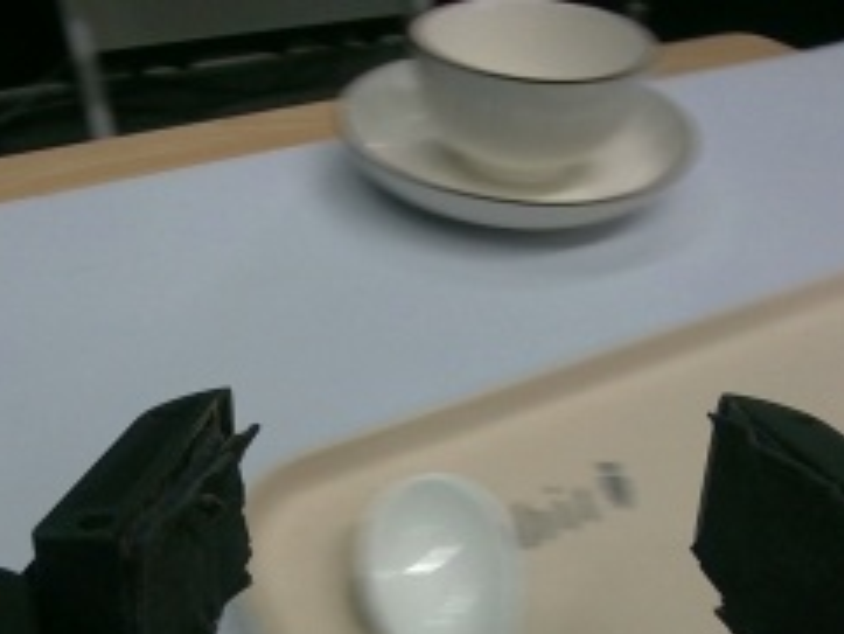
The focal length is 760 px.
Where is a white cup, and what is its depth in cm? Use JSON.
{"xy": [492, 43], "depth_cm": 39.7}
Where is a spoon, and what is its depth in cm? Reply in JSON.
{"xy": [436, 565], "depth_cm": 21.3}
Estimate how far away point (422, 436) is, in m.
0.257
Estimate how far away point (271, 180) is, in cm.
39.7
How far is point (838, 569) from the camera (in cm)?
7.7
